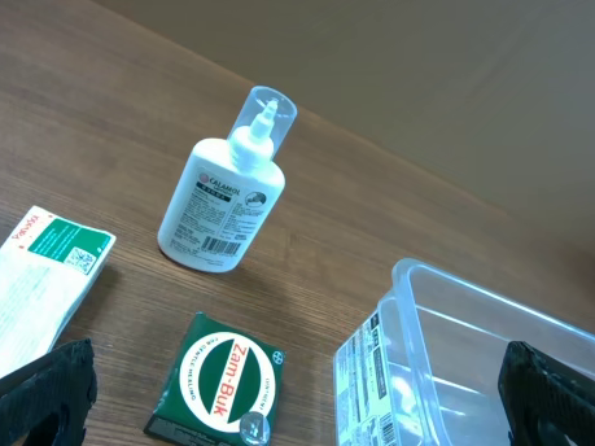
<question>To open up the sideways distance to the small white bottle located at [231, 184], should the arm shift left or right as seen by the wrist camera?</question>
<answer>right</answer>
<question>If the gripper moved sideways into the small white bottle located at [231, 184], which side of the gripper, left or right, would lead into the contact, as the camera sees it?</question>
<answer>left</answer>
